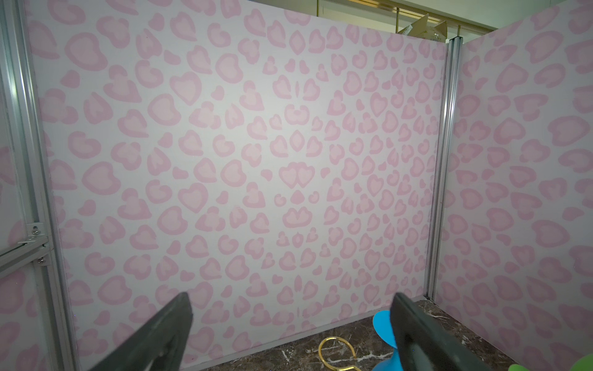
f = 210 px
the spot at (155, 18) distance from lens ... 48.7 cm
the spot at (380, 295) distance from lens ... 82.3 cm
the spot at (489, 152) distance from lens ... 69.5 cm
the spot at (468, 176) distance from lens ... 75.6 cm
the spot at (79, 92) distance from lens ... 45.5 cm
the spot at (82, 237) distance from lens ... 48.6 cm
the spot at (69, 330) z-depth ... 48.6 cm
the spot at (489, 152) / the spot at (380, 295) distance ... 61.3 cm
